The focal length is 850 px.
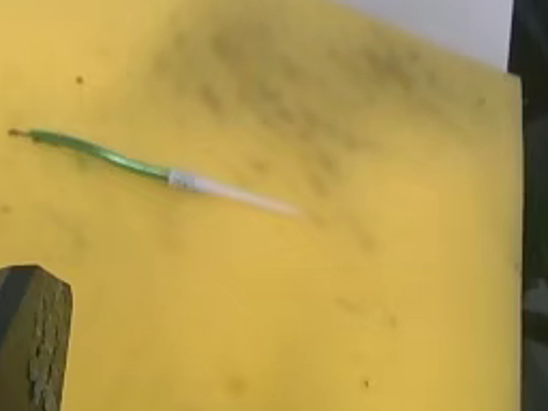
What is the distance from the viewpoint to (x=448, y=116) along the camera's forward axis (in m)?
0.349

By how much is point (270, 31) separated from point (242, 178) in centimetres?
10.9

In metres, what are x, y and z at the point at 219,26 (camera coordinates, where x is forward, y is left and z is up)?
(0.338, 0.022, 0.071)

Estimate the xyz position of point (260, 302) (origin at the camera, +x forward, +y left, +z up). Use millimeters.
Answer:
(224, 4, -26)

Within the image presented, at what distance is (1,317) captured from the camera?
0.252 feet

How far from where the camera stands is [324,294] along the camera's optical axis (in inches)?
9.27

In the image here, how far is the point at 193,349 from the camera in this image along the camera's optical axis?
203mm

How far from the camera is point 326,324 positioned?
22.6cm

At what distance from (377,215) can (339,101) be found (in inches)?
2.61

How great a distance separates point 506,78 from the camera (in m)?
0.404

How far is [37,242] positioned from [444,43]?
27.9cm

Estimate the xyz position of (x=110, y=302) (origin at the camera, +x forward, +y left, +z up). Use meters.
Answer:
(0.205, 0.040, -0.024)

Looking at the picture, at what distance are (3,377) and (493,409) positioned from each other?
0.176 metres

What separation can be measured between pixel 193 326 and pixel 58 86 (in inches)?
3.95

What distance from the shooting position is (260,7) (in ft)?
1.199

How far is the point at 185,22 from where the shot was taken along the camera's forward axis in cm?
33.0

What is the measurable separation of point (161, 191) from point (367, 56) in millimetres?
156

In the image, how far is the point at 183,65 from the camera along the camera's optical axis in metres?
0.304
